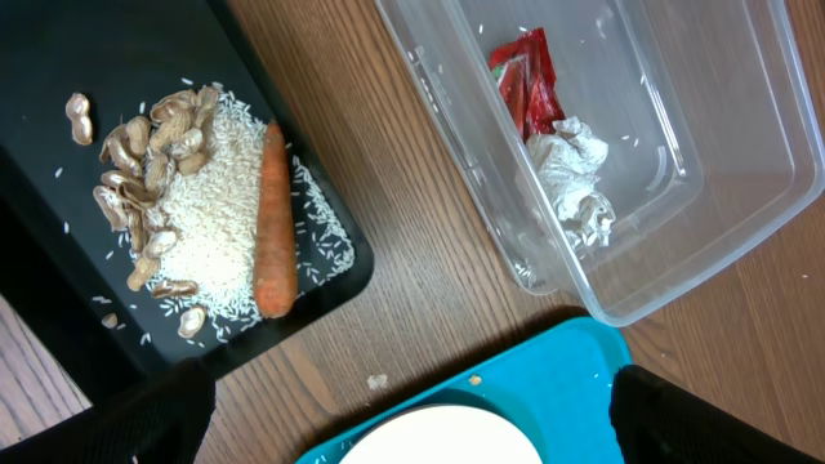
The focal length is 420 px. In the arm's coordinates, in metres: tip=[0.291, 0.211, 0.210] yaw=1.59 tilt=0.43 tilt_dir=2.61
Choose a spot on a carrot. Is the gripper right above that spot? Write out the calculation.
Carrot: pixel (276, 275)
Spot straight below the gripper: (343, 252)
Gap right in the image ≈ -0.044 m
Gap up in the image ≈ -0.009 m
Image right, in the arm's axes = (cos(yaw), sin(yaw)) = (cos(1.59), sin(1.59)) = (-0.019, 1.000)
Image up, in the arm's axes = (-sin(yaw), cos(yaw)) = (-1.000, -0.019)
Move = gap right × image right + gap up × image up = -0.044 × (-0.019, 1.000) + (-0.009) × (-1.000, -0.019) = (0.010, -0.044) m
Target = tip + move = (0.291, 0.211) + (0.010, -0.044) = (0.301, 0.167) m
Distance to move = √(0.010² + (-0.044)²) = 0.045 m
Lined up (within 0.02 m)? 0.045 ≥ 0.02, so no
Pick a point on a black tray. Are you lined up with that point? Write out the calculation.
Black tray: pixel (110, 49)
Spot straight below the gripper: (343, 252)
Gap right in the image ≈ -0.142 m
Gap up in the image ≈ 0.129 m
Image right, in the arm's axes = (cos(yaw), sin(yaw)) = (cos(1.59), sin(1.59)) = (-0.019, 1.000)
Image up, in the arm's axes = (-sin(yaw), cos(yaw)) = (-1.000, -0.019)
Move = gap right × image right + gap up × image up = -0.142 × (-0.019, 1.000) + 0.129 × (-1.000, -0.019) = (-0.126, -0.144) m
Target = tip + move = (0.291, 0.211) + (-0.126, -0.144) = (0.165, 0.067) m
Distance to move = √((-0.126)² + (-0.144)²) = 0.191 m
Lined up (within 0.02 m)? 0.191 ≥ 0.02, so no
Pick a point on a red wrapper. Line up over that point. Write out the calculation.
Red wrapper: pixel (520, 58)
Spot straight below the gripper: (343, 252)
Gap right in the image ≈ 0.120 m
Gap up in the image ≈ 0.138 m
Image right, in the arm's axes = (cos(yaw), sin(yaw)) = (cos(1.59), sin(1.59)) = (-0.019, 1.000)
Image up, in the arm's axes = (-sin(yaw), cos(yaw)) = (-1.000, -0.019)
Move = gap right × image right + gap up × image up = 0.120 × (-0.019, 1.000) + 0.138 × (-1.000, -0.019) = (-0.140, 0.117) m
Target = tip + move = (0.291, 0.211) + (-0.140, 0.117) = (0.151, 0.328) m
Distance to move = √((-0.140)² + 0.117²) = 0.182 m
Lined up to begin with (within 0.02 m)? 0.182 ≥ 0.02, so no
